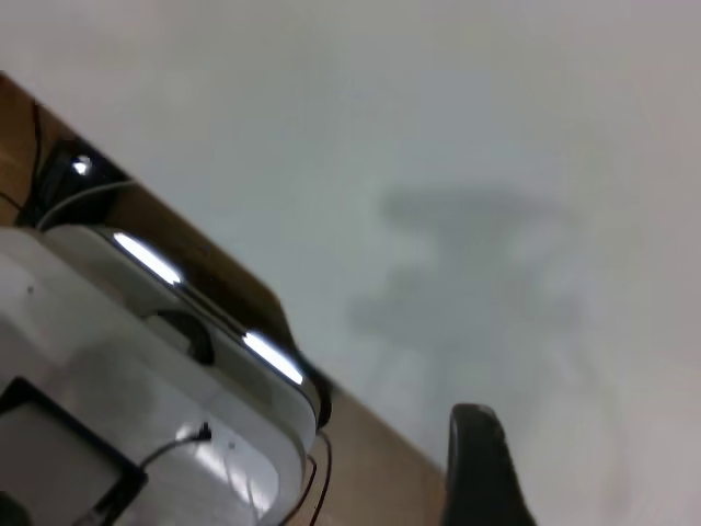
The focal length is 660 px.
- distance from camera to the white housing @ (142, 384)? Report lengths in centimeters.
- 80.5 centimeters
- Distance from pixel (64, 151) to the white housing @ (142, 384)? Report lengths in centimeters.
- 67.4 centimeters
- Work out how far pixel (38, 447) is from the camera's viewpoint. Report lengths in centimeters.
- 75.4 centimeters
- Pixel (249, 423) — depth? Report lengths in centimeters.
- 82.0 centimeters
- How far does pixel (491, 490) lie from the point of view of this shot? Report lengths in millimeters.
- 95 millimeters
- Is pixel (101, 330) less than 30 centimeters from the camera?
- no
